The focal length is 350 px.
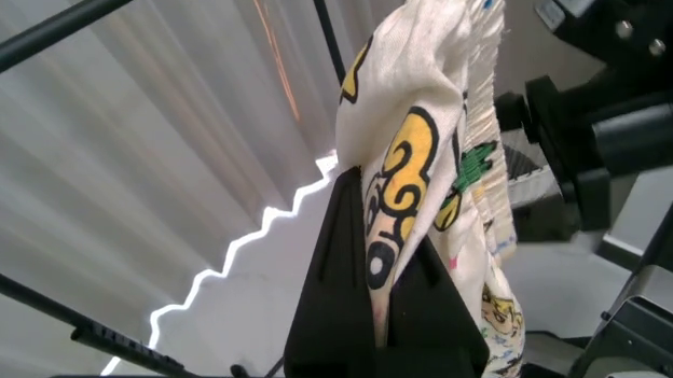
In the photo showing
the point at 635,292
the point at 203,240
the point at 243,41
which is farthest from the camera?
the point at 203,240

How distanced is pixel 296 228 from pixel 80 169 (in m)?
0.83

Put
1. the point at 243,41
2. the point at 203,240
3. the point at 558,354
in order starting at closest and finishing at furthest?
the point at 558,354, the point at 243,41, the point at 203,240

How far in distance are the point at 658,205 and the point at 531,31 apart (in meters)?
0.85

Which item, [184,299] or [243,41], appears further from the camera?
[184,299]

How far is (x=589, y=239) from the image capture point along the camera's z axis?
1.19 m

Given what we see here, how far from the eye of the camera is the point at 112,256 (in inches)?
47.72

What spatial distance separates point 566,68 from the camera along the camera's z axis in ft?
4.61

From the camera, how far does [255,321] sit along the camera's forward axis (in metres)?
1.34

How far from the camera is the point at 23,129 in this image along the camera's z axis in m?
0.85

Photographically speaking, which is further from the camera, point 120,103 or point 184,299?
point 184,299

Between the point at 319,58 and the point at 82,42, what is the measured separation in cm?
80.9

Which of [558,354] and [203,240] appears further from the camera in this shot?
[203,240]

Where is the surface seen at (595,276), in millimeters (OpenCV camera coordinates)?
(825, 279, 1119)

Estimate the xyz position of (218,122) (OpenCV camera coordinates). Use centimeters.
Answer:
(-42.1, -23.8, 124.8)

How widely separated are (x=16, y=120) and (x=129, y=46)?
12.43 inches

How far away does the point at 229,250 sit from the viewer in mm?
1554

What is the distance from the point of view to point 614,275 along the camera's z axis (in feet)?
3.63

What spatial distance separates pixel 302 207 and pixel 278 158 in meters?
0.25

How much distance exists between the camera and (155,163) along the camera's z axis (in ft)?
3.85

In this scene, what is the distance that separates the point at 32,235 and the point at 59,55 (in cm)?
52.8

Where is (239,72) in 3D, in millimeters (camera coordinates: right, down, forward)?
(-334, -402, 1211)

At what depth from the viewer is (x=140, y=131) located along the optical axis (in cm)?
107.3
